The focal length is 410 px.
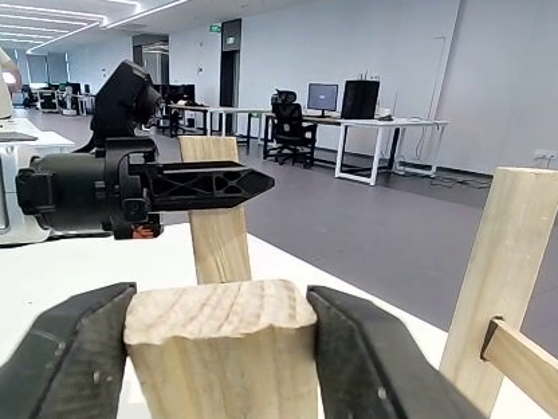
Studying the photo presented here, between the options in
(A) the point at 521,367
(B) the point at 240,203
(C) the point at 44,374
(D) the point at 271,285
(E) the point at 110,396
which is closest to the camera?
(C) the point at 44,374

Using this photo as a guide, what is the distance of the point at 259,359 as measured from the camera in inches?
3.38

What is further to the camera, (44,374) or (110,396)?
(110,396)

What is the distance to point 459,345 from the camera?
23.1 cm

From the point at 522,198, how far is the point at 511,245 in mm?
23

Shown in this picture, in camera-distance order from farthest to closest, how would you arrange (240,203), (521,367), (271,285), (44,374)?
1. (240,203)
2. (521,367)
3. (271,285)
4. (44,374)

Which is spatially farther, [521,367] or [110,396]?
[521,367]

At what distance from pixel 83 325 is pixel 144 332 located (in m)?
0.02

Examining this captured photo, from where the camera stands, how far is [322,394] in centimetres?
8.6

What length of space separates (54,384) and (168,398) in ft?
0.12

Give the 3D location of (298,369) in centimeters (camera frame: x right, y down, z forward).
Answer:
(0.5, 3.6, 8.9)

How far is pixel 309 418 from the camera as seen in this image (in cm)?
9.4

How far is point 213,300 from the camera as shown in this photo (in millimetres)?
94

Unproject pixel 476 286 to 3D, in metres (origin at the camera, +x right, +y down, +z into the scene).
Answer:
(0.102, 0.041, 0.225)

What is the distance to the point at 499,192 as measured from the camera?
8.54 inches

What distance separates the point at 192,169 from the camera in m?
0.24

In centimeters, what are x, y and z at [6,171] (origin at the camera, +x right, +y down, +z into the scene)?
(-16.0, -2.3, 22.7)

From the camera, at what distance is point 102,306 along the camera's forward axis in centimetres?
7.8

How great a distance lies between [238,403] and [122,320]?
33 millimetres

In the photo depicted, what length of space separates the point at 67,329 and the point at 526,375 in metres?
0.21

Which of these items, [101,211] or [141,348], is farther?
[101,211]

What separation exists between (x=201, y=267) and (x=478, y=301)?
0.529ft

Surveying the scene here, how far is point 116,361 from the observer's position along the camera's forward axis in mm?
81
